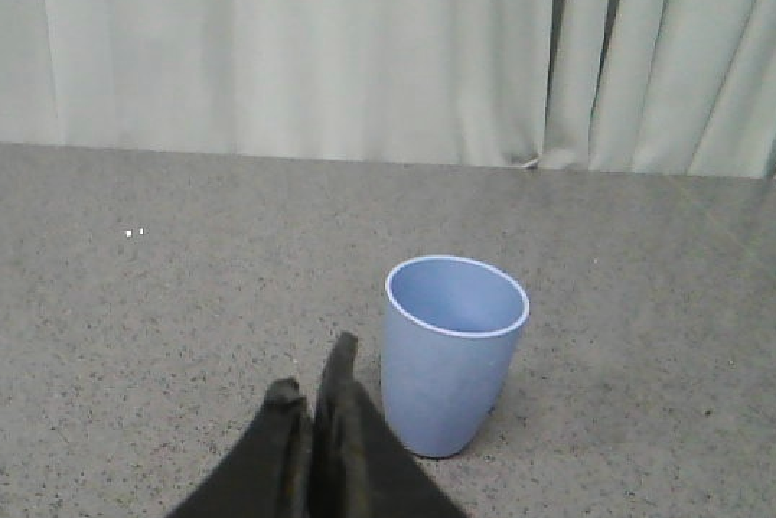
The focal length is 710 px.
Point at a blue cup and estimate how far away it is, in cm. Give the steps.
Pixel: (456, 313)
Edge pixels: (448, 454), (459, 257)
Size in the image = sqrt((459 - 448)^2 + (454 - 257)^2) = 197 px
Actual size: about 11.8 cm
Depth = focal length * actual size / size in the image = 710 * 11.8 / 197 = 42.5 cm
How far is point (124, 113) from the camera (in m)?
0.76
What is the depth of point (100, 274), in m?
0.57
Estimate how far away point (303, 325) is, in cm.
53.3
